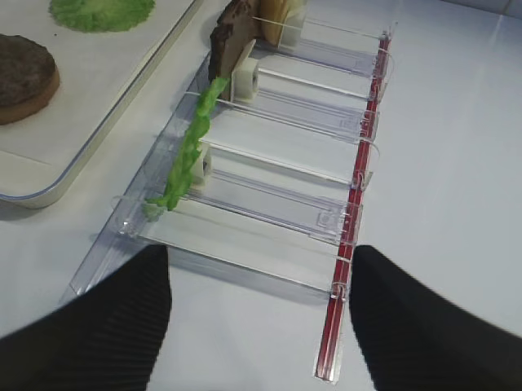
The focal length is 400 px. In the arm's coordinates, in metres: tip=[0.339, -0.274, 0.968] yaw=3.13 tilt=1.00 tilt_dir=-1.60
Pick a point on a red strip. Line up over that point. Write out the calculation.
Red strip: pixel (325, 368)
Going straight down, the gripper lands at: (251, 372)
Gap right in the image ≈ 0.048 m
Gap up in the image ≈ 0.004 m
Image right, in the arm's axes = (cos(yaw), sin(yaw)) = (cos(3.13), sin(3.13)) = (-1.000, 0.012)
Image up, in the arm's axes = (-sin(yaw), cos(yaw)) = (-0.012, -1.000)
Move = gap right * image right + gap up * image up = 0.048 * (-1.000, 0.012) + 0.004 * (-0.012, -1.000) = (-0.048, -0.003) m
Goal = tip + move = (0.339, -0.274) + (-0.048, -0.003) = (0.291, -0.277) m
Distance to move = sqrt((-0.048)^2 + (-0.003)^2) = 0.048 m
Lined up before moving (within 0.02 m)? 0.048 >= 0.02, so no
